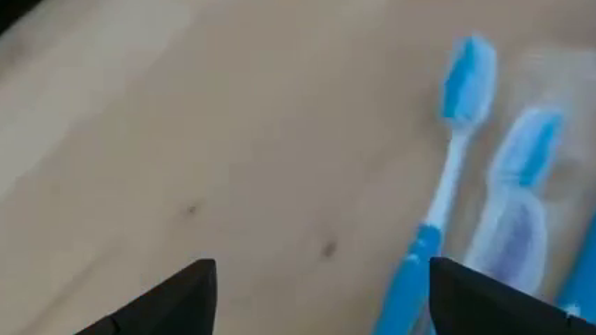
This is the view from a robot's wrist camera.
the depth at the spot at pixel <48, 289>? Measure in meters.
0.159

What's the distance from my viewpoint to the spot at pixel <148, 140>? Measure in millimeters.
172

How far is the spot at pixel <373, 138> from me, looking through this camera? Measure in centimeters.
16.1

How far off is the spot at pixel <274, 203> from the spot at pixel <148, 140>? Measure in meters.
0.056

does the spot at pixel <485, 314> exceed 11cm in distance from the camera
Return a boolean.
False

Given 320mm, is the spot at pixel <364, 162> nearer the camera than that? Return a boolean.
True

